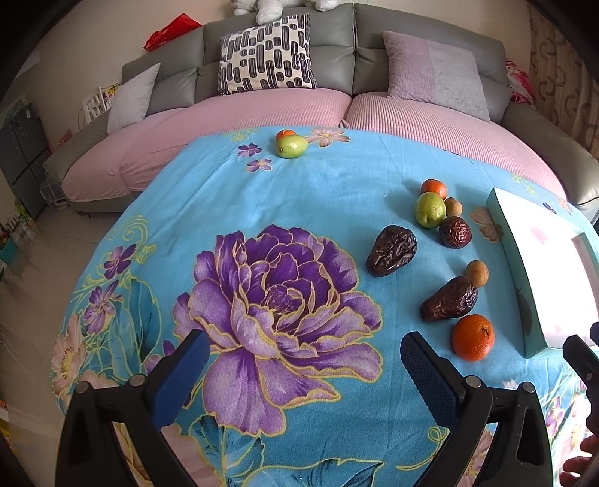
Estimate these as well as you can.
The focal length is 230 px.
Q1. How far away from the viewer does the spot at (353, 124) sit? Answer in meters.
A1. Around 0.47 meters.

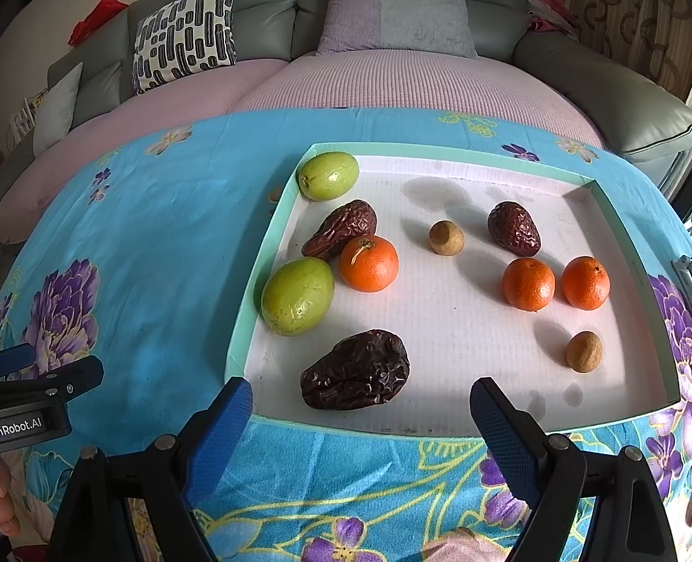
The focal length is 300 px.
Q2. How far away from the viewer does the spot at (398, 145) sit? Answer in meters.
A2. Around 0.25 meters.

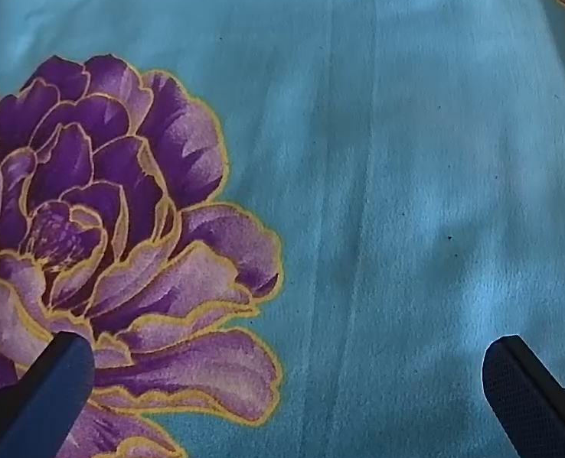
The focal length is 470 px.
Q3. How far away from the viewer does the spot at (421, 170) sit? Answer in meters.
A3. Around 0.16 meters.

